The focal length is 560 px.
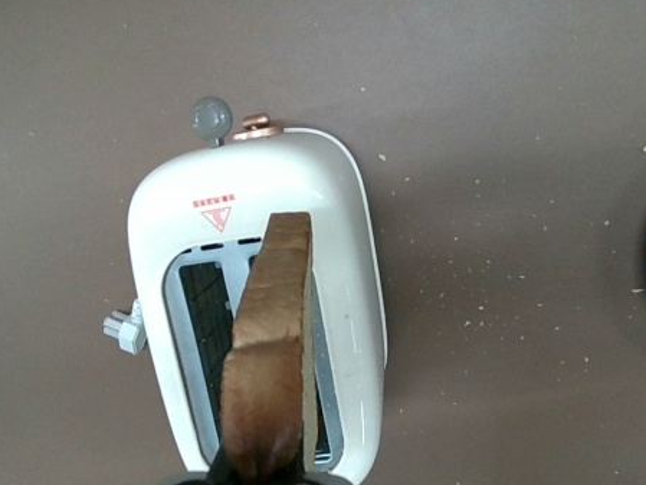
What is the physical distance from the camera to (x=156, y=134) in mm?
456

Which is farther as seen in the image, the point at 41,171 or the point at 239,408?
the point at 41,171

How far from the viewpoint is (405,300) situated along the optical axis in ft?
1.535

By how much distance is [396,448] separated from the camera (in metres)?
0.500

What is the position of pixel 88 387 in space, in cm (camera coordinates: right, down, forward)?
(-22.2, 13.8, 51.8)

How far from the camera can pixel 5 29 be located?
449 millimetres

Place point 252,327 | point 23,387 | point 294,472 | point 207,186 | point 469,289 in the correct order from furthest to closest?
point 23,387 → point 469,289 → point 207,186 → point 252,327 → point 294,472

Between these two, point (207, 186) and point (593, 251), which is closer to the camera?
point (207, 186)

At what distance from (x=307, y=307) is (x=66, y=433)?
0.457 meters

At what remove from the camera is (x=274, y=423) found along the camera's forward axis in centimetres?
12.9

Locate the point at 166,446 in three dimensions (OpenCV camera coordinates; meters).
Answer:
(-0.149, 0.194, 0.523)

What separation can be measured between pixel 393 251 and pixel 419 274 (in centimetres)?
2.9

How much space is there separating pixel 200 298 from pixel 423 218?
0.666 feet

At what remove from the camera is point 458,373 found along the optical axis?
0.478 meters

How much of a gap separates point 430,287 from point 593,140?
0.166m

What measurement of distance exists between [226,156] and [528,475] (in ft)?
1.285

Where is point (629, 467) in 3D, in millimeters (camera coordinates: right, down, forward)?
(259, 190, 481)

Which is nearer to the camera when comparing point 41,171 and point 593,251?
point 593,251

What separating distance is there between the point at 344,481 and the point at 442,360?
35.7 cm

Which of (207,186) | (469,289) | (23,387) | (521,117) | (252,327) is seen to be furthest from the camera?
(23,387)

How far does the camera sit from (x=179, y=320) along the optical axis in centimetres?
32.0

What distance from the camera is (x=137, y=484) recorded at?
537 millimetres

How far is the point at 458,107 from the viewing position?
42.9 cm
